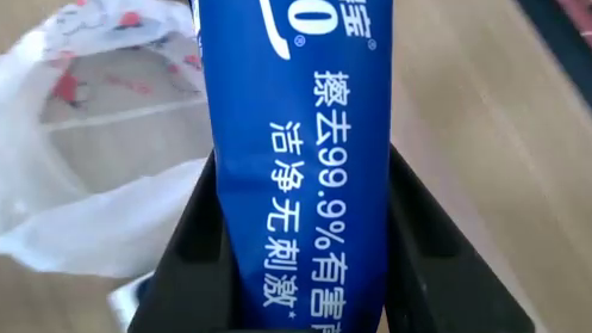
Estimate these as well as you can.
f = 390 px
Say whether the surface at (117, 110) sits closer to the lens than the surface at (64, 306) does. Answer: No
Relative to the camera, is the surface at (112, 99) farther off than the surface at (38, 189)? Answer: Yes
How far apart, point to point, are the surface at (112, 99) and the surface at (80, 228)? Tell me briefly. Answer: The distance separating the surface at (112, 99) and the surface at (80, 228) is roughly 181 millimeters.
